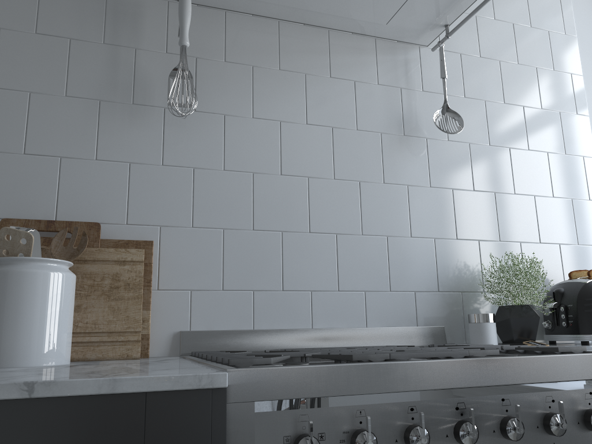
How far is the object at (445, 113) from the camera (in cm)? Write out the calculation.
Edge pixels: (439, 47), (461, 130)
Physical size ≈ 27.4 cm
Size in pixels = √((461 - 439)² + (130 - 47)²) = 86 px
Focal length ≈ 510 px
Depth = focal length · physical size / size in pixels = 510 · 27.4 / 86 = 162.5 cm
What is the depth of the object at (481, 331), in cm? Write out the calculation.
Edge pixels: (483, 313), (483, 344)
Physical size ≈ 8.9 cm
Size in pixels = 344 - 313 = 31 px
Depth = focal length · physical size / size in pixels = 510 · 8.9 / 31 = 146.4 cm
